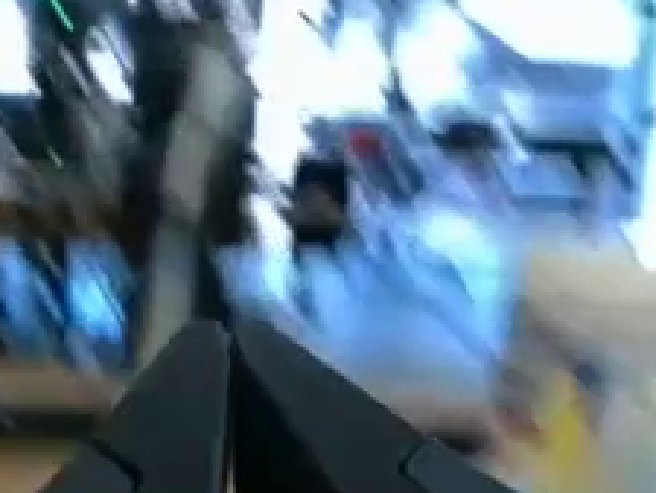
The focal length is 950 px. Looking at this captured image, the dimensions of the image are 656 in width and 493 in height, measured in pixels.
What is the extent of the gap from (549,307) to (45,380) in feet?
1.428

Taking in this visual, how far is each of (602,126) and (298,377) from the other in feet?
14.841

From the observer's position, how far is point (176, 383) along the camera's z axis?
8.6 centimetres

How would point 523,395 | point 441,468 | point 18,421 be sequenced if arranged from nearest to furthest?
1. point 441,468
2. point 523,395
3. point 18,421

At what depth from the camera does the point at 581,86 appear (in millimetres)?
4406

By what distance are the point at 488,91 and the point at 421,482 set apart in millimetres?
4367

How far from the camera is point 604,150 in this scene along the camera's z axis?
4446 millimetres

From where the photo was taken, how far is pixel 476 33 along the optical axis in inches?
167.99

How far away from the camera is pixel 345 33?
415.7 cm

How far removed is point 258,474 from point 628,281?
1.567ft

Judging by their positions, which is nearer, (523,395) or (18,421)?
(523,395)

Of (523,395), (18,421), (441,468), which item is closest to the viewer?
(441,468)

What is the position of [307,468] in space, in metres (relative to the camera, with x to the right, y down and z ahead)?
(-0.002, 0.017, 0.076)

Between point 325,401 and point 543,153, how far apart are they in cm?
443.7

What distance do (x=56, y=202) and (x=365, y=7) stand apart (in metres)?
2.752

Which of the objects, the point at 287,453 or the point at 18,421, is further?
the point at 18,421

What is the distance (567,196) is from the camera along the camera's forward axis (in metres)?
4.442

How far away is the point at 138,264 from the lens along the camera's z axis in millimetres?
690

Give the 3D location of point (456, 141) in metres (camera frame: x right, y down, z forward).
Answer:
(0.541, -0.465, 4.314)

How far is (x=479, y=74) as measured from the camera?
4.309 m

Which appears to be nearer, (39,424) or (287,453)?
(287,453)

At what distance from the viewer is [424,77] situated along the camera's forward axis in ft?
14.032

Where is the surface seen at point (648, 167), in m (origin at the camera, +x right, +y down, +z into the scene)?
(1.383, -0.354, 4.486)
